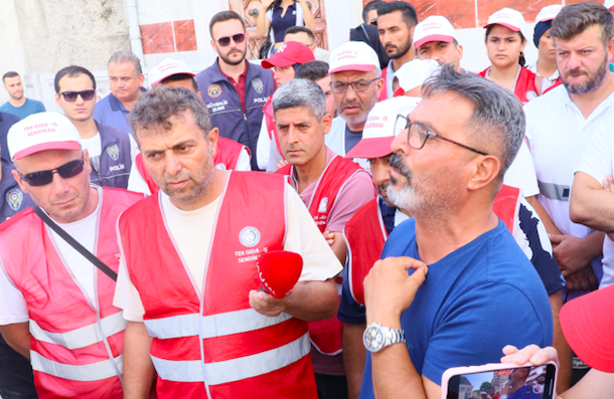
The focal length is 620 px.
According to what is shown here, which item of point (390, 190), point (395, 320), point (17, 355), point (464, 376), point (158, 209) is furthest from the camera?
point (17, 355)

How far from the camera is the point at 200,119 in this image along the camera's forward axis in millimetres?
2604

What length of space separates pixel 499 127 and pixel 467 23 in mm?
6292

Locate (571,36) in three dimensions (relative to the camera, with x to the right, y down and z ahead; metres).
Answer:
(1.52, -0.94, 3.56)

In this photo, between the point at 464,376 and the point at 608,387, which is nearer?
the point at 464,376

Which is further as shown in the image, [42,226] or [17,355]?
[17,355]

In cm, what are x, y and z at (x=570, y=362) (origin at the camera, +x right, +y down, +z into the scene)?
(105, 65, 242)

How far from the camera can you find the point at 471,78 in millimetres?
1955

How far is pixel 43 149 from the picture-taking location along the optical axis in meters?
2.81

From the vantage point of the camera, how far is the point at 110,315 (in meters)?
2.75

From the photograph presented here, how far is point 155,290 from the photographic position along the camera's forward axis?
2.42 m

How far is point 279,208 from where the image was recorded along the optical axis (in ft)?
8.18

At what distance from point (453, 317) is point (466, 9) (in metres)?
6.74

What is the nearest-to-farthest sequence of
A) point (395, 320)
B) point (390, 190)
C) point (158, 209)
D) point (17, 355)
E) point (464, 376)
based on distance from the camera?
point (464, 376), point (395, 320), point (390, 190), point (158, 209), point (17, 355)

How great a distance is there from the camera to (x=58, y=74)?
5181 mm

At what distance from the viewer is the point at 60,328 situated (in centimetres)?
272

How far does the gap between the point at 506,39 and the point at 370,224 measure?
2.53 m

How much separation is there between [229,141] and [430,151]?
265cm

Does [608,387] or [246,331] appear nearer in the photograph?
[608,387]

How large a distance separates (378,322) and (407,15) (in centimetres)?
407

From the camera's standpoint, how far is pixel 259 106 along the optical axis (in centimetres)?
581

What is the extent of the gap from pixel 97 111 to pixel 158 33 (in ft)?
17.0

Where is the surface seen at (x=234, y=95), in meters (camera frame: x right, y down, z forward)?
(-0.66, -0.95, 5.76)
